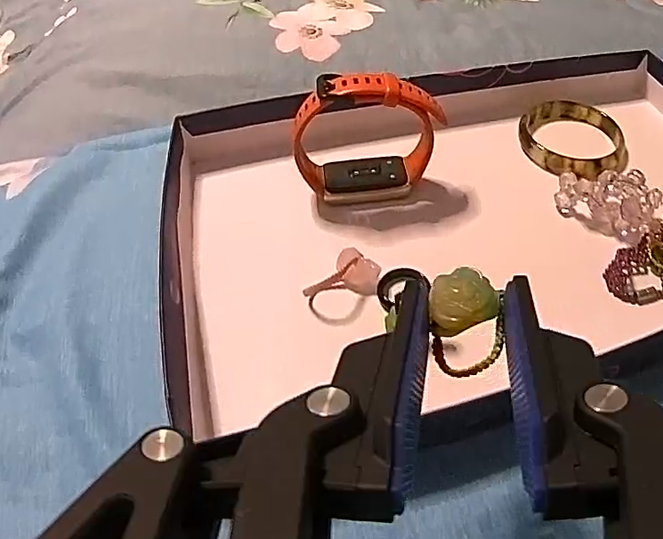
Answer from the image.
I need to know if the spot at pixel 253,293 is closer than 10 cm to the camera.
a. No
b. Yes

a. No

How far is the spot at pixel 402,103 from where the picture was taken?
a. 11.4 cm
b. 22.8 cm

b. 22.8 cm

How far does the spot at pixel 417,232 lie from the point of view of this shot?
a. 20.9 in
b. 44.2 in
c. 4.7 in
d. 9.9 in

d. 9.9 in

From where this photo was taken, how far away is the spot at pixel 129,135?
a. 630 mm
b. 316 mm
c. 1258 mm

b. 316 mm

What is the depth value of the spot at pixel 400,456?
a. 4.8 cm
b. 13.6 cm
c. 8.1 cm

c. 8.1 cm

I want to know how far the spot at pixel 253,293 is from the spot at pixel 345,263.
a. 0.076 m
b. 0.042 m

b. 0.042 m

